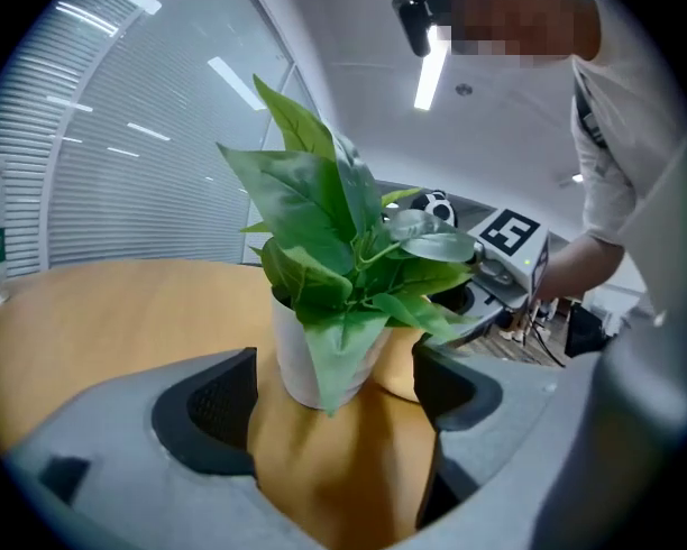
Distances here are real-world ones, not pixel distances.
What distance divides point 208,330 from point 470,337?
1.083 ft

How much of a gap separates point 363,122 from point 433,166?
5.478 ft

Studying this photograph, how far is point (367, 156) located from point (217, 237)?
3166 mm

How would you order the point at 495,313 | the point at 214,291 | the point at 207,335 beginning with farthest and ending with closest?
1. the point at 214,291
2. the point at 207,335
3. the point at 495,313

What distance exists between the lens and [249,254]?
1203 mm

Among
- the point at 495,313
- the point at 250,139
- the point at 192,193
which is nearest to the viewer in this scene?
the point at 495,313

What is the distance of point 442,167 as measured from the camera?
2680 millimetres

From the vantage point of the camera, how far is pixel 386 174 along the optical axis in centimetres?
288.2

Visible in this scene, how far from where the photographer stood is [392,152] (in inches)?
109.91

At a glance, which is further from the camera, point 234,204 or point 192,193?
point 234,204

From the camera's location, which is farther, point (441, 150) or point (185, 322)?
point (441, 150)

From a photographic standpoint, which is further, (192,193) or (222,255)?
(222,255)

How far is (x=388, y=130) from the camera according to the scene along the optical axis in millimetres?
2665

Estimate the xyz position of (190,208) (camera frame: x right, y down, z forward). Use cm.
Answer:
(-77.6, -33.1, 64.3)

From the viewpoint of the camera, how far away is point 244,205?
1.025 m

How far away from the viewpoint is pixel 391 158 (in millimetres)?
2822

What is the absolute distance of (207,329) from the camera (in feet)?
0.670

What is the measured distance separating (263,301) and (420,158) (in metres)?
3.712

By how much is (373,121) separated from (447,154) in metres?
1.608

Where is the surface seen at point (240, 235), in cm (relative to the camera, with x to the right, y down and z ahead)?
(-72.4, -27.7, 106.6)

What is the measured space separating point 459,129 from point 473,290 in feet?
12.687

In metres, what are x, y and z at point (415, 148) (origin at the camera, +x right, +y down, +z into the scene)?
(1.433, -2.461, 2.693)

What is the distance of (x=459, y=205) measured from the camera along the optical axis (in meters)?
2.967
